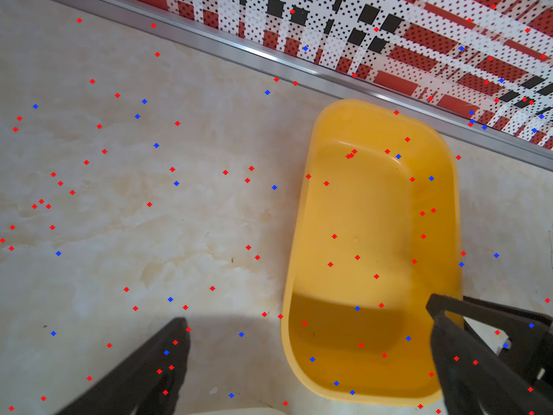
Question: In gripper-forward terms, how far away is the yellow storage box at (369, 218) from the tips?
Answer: 18.8 cm

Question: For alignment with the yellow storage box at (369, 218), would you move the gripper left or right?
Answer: right

